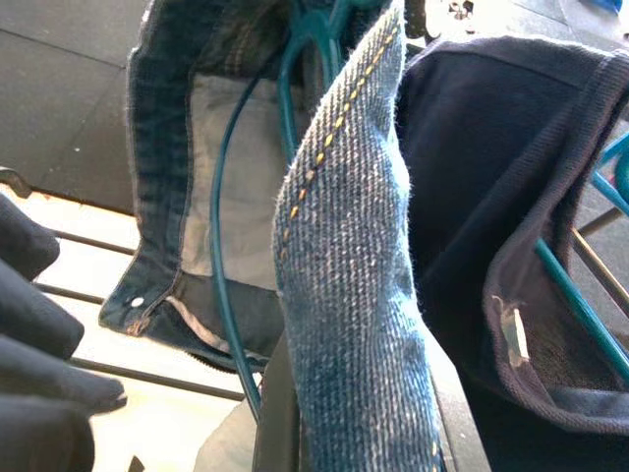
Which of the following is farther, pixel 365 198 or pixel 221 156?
pixel 221 156

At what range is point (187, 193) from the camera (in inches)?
8.18

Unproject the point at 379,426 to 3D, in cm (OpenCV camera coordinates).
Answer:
(0.9, 2.6, 5.2)

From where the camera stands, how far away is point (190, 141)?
187mm

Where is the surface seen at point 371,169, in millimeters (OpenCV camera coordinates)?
(8, -8, 53)

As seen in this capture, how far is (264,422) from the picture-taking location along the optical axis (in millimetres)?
61

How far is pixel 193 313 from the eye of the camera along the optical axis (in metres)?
0.182

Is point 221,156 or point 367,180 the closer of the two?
point 367,180

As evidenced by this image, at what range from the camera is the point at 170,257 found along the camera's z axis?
0.205m

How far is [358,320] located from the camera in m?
0.052

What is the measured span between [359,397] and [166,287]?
16.1cm

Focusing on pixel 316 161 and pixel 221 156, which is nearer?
pixel 316 161

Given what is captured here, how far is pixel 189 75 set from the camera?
0.169m

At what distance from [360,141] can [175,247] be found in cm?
17.4

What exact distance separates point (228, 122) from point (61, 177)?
85.6 cm

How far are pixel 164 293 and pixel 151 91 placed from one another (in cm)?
9.4

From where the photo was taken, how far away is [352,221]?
0.052 metres
